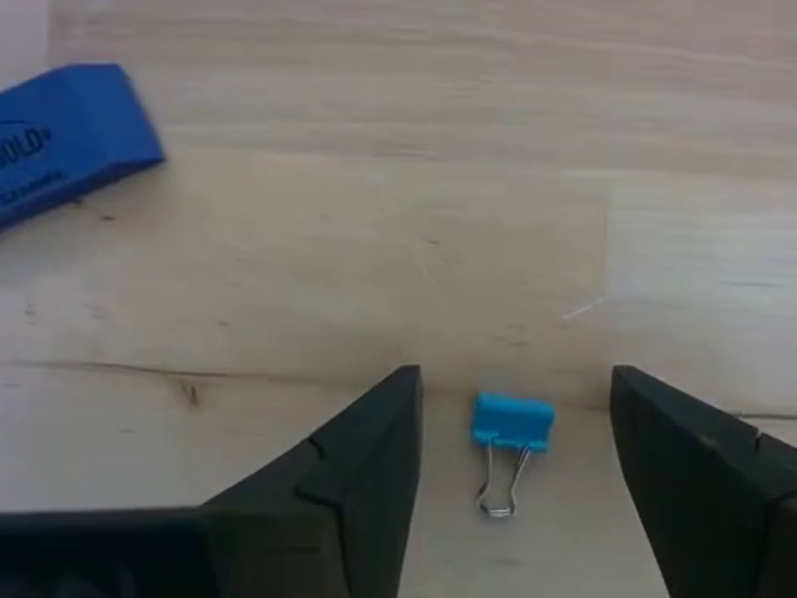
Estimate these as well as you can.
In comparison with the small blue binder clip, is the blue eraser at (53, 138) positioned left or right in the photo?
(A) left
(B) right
A
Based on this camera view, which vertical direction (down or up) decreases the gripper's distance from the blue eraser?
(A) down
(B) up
B
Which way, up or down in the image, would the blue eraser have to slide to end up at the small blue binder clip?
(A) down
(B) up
A
